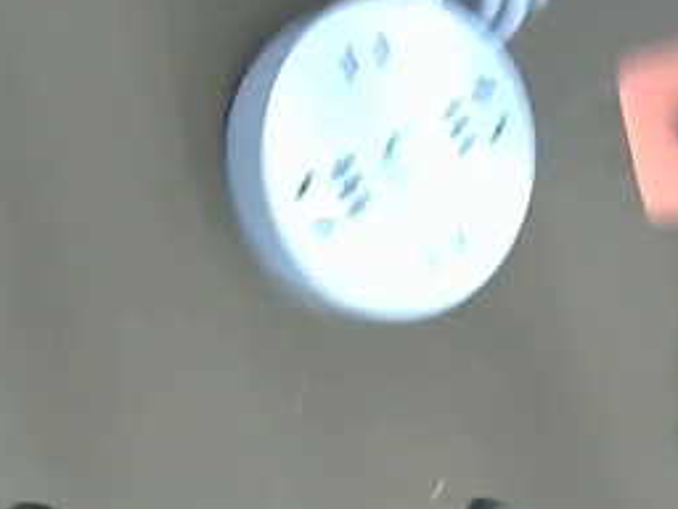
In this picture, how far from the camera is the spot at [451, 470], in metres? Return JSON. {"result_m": 0.374}
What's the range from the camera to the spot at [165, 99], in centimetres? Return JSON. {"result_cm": 32.9}
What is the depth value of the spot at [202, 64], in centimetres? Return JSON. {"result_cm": 33.7}
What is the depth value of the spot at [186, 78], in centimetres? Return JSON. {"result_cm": 33.3}
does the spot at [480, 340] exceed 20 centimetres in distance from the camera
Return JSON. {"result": true}
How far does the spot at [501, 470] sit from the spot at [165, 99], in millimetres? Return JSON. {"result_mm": 182}
